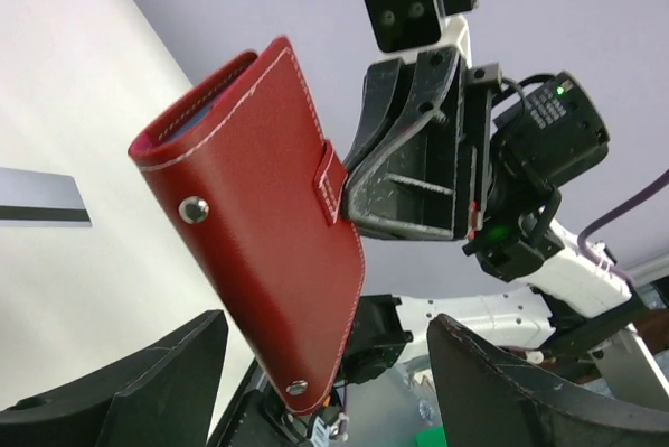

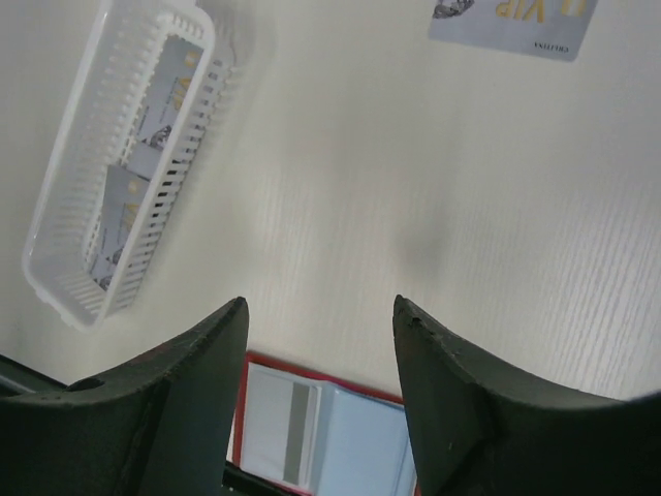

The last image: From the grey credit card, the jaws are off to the left as seen in the photo.
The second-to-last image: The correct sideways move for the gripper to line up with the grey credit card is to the left.
